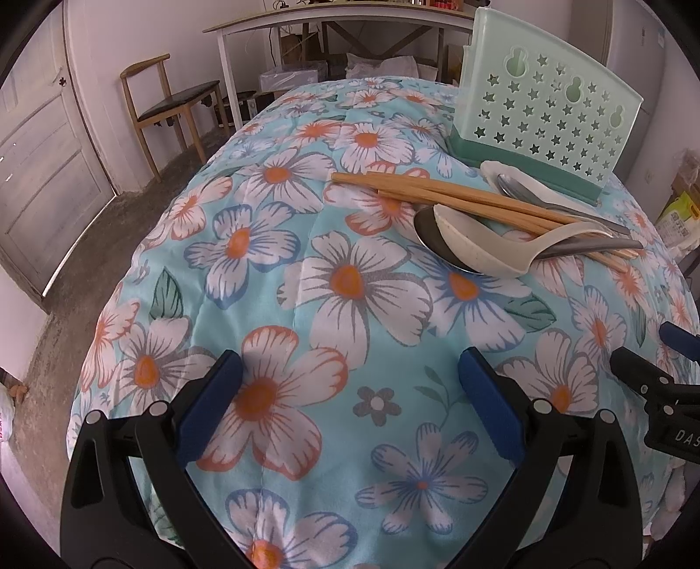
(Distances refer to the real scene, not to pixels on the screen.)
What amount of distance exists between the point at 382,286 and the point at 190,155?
171.0 centimetres

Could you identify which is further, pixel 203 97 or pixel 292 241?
pixel 203 97

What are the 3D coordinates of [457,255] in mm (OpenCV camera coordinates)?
(51, -11, 123)

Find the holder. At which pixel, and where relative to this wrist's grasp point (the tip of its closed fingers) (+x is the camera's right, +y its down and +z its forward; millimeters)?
[546,114], offset (163, -172, 18)

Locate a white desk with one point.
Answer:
(332, 22)

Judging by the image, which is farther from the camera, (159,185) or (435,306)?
(159,185)

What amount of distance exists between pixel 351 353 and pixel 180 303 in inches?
3.51

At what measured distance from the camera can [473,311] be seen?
0.377 feet

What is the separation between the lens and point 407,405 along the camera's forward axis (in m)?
0.091

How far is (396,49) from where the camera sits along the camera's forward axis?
1.313 m

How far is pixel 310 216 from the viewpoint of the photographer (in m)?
0.151

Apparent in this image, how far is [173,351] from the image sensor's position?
0.102 m

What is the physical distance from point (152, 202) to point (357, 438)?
144.8 cm

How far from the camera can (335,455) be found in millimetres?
82

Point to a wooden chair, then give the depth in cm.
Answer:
(171, 104), 84.6 cm

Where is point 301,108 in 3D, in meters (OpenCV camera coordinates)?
(-0.061, -0.205, 0.275)

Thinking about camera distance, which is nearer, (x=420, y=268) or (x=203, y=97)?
(x=420, y=268)

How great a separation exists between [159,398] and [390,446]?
101 mm

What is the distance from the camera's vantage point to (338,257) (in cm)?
13.2

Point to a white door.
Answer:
[39,174]

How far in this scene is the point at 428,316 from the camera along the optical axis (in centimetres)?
11.4
